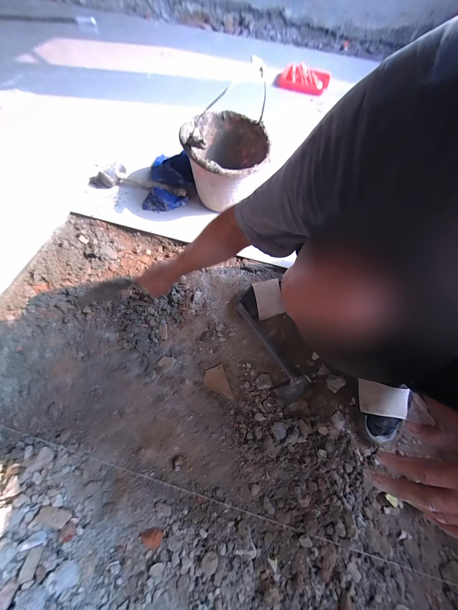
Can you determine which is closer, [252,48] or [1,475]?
[1,475]

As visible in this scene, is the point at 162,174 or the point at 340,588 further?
the point at 162,174

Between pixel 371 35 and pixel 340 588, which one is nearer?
pixel 340 588

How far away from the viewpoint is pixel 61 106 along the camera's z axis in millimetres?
1020

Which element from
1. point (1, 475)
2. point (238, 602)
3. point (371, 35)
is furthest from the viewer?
point (371, 35)

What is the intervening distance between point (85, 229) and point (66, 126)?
87.1cm

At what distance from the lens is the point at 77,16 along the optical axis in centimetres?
144.5

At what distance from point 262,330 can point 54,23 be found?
2504mm

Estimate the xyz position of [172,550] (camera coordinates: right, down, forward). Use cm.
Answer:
(-10.7, 47.0, 39.7)

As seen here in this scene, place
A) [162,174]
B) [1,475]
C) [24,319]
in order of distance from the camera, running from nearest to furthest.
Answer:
1. [1,475]
2. [24,319]
3. [162,174]

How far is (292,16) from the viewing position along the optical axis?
1.345 meters

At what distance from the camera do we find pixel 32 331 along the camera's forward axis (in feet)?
1.835

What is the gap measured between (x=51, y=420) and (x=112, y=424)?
0.145m

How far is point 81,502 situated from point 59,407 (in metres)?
0.204

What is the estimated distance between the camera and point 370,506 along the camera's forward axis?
434mm

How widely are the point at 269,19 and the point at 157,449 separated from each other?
242.6 centimetres

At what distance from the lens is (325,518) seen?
0.408 meters

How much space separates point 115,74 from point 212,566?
1.882 metres

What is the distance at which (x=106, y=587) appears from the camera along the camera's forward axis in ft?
1.250

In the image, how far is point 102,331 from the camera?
566mm

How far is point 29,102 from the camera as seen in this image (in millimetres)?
1000

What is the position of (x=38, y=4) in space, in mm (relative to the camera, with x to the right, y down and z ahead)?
(-1309, -2070, 1422)

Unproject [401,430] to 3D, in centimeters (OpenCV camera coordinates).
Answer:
(42.4, 30.9, 51.0)
